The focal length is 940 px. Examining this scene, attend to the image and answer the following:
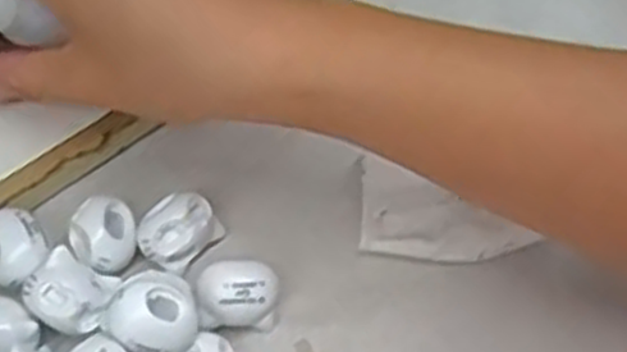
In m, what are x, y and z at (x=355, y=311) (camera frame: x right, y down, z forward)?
(0.014, 0.044, 0.310)

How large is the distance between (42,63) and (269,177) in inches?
3.39

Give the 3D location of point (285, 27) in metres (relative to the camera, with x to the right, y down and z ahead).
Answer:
(-0.008, -0.043, 0.274)

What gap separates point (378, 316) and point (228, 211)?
62 mm

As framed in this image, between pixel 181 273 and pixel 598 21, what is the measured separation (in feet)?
0.672

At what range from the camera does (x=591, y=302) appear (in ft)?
1.021

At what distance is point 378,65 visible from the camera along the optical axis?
10.49 inches

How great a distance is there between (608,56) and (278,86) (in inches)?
3.82

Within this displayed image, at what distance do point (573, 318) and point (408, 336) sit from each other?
5.6 cm

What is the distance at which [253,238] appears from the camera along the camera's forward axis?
1.049 feet

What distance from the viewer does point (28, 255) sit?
297mm

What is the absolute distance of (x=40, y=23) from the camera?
0.931ft

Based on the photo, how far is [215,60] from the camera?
0.876 ft

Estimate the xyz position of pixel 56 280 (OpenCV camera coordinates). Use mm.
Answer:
(-77, 31, 289)

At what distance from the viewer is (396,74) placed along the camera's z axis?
0.265m

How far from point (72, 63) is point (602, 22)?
0.728 feet

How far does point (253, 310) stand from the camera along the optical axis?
29.5cm

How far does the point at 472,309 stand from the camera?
0.313 m
